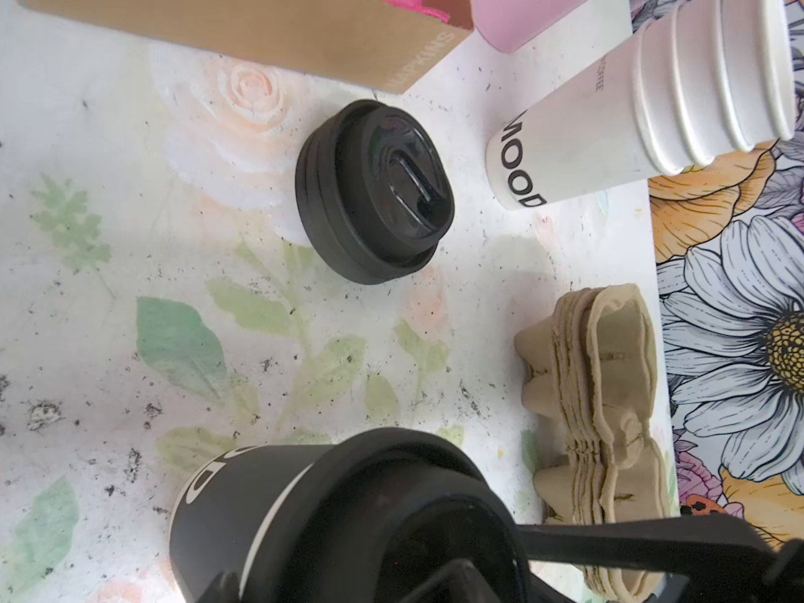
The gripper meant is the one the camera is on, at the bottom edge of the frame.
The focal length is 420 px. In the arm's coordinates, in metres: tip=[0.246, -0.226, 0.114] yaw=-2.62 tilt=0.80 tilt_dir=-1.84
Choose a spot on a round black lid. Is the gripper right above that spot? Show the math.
Round black lid: pixel (334, 516)
Going straight down, the gripper lands at: (202, 496)
Offset right in the picture ≈ -0.006 m, ignoring height (the point only appears right of the landing spot because of the viewpoint)
Offset up in the picture ≈ 0.018 m, ignoring height (the point only appears below the landing spot because of the viewpoint)
Picture right, in the arm's axes = (cos(yaw), sin(yaw)) = (cos(-2.62), sin(-2.62)) = (-0.867, -0.498)
Picture up, in the arm's axes = (-sin(yaw), cos(yaw)) = (0.498, -0.867)
Move = offset right × picture right + offset up × picture up = -0.006 × (-0.867, -0.498) + 0.018 × (0.498, -0.867) = (0.014, -0.013) m
Goal = tip + move = (0.246, -0.226) + (0.014, -0.013) = (0.260, -0.239) m
Distance to move = √(0.014² + (-0.013)²) = 0.019 m
Lined up (within 0.02 m)? 0.019 < 0.02, so yes
